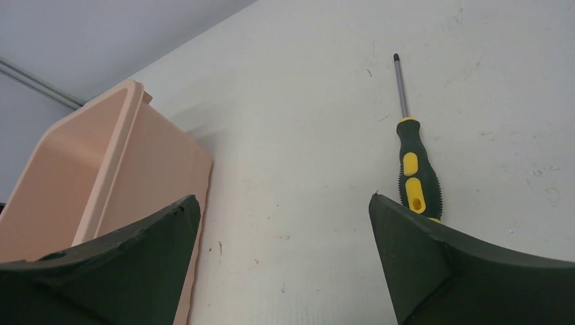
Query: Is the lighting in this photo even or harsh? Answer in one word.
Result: Even
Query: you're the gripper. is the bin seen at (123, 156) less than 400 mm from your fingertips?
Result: Yes.
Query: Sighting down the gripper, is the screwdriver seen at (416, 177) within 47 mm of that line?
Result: No.
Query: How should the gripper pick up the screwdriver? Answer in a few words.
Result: Grip it around the handle.
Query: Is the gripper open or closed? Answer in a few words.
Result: It is open.
